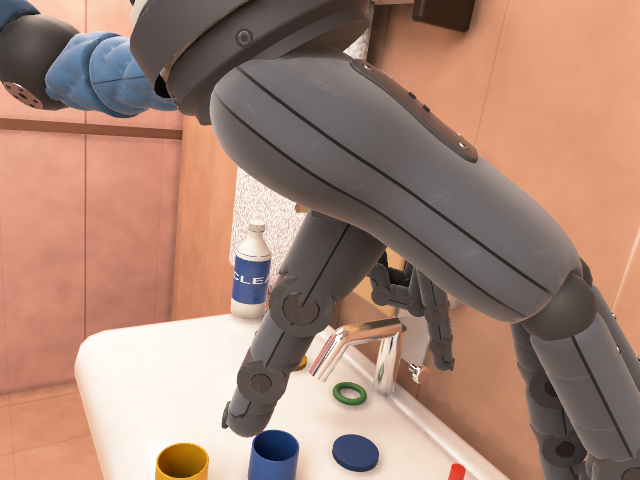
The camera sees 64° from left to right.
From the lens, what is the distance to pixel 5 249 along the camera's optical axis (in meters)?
2.001

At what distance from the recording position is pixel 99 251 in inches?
86.37

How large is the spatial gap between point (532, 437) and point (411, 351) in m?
0.285

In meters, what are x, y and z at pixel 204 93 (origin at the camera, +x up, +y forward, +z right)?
(0.036, 0.125, -0.028)

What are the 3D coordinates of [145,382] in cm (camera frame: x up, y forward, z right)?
(-24.8, 89.6, -30.3)

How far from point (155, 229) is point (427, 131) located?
2.296 meters

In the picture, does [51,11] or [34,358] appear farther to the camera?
[34,358]

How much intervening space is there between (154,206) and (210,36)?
2253mm

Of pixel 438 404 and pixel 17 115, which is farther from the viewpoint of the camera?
pixel 17 115

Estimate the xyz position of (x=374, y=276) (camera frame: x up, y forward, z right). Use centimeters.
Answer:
(-2.8, 39.9, 4.2)

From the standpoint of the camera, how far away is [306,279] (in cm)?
17.0

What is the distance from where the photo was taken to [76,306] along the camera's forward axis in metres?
2.220

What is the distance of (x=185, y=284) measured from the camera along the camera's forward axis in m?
2.274

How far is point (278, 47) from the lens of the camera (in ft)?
0.382

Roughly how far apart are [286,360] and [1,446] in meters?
2.211

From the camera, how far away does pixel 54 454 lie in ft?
6.277

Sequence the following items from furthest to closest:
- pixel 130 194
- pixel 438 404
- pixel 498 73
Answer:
pixel 130 194 → pixel 438 404 → pixel 498 73

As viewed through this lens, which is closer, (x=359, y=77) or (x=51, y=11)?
(x=359, y=77)

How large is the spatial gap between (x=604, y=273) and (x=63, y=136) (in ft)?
6.295

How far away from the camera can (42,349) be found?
7.232 feet

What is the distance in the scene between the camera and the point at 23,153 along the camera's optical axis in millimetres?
1925

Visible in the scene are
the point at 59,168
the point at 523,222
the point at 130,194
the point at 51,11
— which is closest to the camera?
the point at 523,222

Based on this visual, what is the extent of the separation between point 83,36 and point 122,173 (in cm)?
175.7
